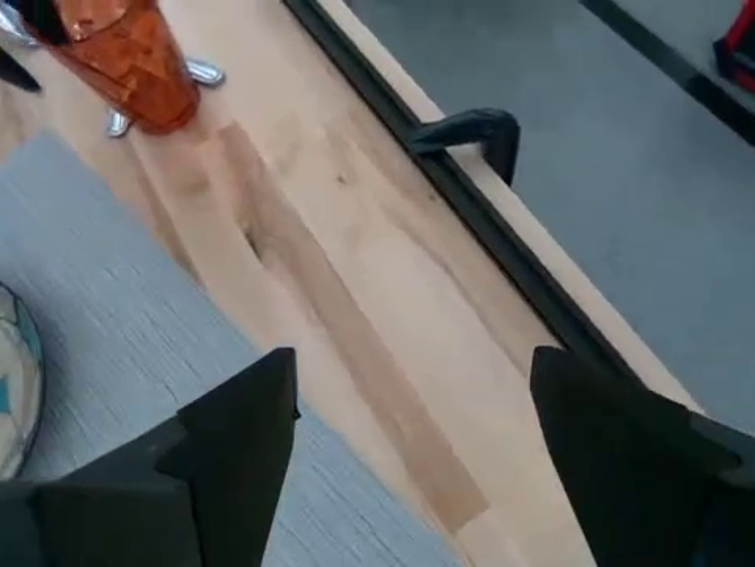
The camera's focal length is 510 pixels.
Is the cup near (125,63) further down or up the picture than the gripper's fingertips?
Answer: up
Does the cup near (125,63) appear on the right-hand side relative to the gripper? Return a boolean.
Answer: false
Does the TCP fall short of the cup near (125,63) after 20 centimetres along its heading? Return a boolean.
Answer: true
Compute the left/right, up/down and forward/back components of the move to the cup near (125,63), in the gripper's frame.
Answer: left 19.2 centimetres / up 7.7 centimetres / forward 30.6 centimetres
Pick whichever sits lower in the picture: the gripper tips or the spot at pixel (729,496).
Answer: the spot at pixel (729,496)
